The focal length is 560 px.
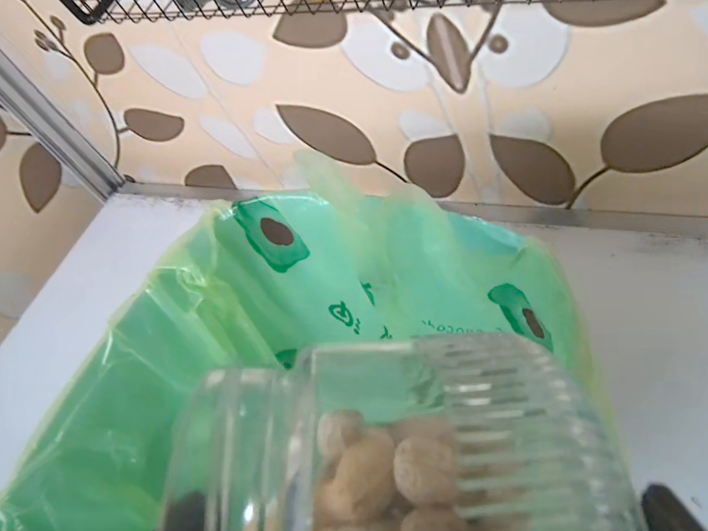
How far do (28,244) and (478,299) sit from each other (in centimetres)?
74.2

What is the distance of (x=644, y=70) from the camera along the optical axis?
1.304 feet

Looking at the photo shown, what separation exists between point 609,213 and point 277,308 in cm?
34.3

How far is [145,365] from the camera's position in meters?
0.287

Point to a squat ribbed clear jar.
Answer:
[409,492]

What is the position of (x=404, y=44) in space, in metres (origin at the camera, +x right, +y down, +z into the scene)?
(0.045, -0.177, 0.464)

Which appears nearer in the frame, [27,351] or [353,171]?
[353,171]

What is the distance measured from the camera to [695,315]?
1.403ft

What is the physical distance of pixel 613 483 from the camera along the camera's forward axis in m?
0.084

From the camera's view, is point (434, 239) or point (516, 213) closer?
point (434, 239)

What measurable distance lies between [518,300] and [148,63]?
0.521 meters

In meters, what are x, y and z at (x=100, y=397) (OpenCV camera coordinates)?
(-0.111, 0.053, 0.273)

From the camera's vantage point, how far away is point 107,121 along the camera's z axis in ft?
2.482

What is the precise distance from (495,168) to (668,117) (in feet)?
0.545

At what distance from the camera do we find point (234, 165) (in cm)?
72.3

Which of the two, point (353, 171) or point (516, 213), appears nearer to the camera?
point (516, 213)

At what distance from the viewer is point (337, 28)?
1.556 feet

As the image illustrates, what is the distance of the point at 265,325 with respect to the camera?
33.9 cm
